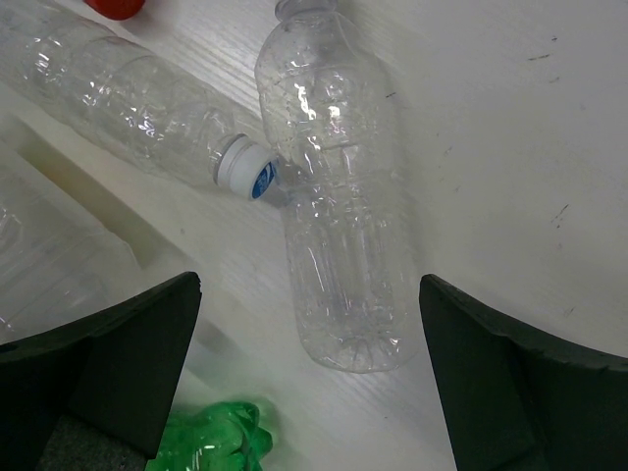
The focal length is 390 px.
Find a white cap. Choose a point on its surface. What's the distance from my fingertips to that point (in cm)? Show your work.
Where the fingertips would meet: pixel (307, 282), depth: about 14.9 cm
White cap: pixel (245, 174), depth: about 20.2 cm
Ahead = object depth - fingertip depth = 20.2 - 14.9 = 5.3 cm
Right of the fingertips: about -3.5 cm
Down from the fingertips: about -5.0 cm
Distance = sqrt(ahead^2 + right^2 + down^2) = sqrt(5.3^2 + (-3.5)^2 + (-5.0)^2) = 8.1 cm
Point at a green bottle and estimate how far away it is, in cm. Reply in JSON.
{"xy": [221, 439], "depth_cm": 22.9}
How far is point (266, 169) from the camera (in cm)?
20.7
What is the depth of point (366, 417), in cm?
25.0
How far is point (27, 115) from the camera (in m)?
0.278
